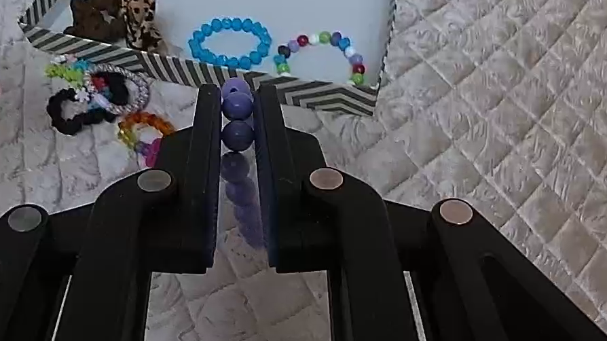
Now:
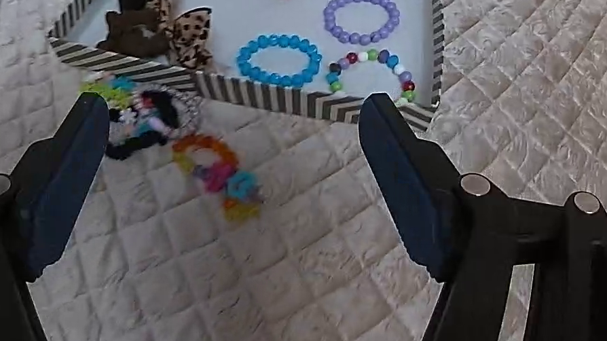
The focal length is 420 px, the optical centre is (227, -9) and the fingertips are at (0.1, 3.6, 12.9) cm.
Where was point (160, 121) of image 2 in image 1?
[105, 99]
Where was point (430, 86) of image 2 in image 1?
[377, 69]
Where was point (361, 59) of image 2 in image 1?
[312, 41]
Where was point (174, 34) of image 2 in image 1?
[129, 18]
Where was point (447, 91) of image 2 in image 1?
[402, 75]
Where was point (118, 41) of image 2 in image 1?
[81, 26]
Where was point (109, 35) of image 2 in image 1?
[74, 21]
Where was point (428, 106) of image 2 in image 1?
[370, 90]
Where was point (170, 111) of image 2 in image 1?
[121, 91]
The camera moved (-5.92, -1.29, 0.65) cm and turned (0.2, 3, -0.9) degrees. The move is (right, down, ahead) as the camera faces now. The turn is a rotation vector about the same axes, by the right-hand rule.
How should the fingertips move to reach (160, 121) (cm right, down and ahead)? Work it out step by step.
Match in image 1: (105, 99)
Lens distortion: small
With the camera's turn undone = (105, 99) rotated by (-0.2, -3, 0.9) degrees = (79, 100)
Disparity in x = 79 - 160 = -81 px
Pixels from centre = 79 - 227 = -148 px
Depth = (focal length * move right - pixels from centre * move ahead) / disparity = (420 * (-5.92) - (-148) * 0.65) / (-81) = (-2486.4 - (-96.2)) / (-81) = -2390.2 / (-81) = 29.5 cm
Right of the camera ≈ -4.9 cm
Down from the camera ≈ 9.6 cm
From the fingertips = (right, down, depth) - fingertips = (-4.9, 9.6, 29.5) - (0.1, 3.6, 12.9) = (-5.0, 6.0, 16.6) cm
Is that point where the fingertips would close? no
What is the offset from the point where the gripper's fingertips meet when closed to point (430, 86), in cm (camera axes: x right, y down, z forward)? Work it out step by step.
Match in image 1: (377, 69)
Lens distortion: too large to triangulate
Estimated depth ≈ 28.4 cm
Right of the camera ≈ 15.2 cm
Down from the camera ≈ 7.1 cm
From the fingertips = (right, down, depth) - fingertips = (15.2, 7.1, 28.4) - (0.1, 3.6, 12.9) = (15.1, 3.5, 15.5) cm
Is that point where the fingertips would close? no
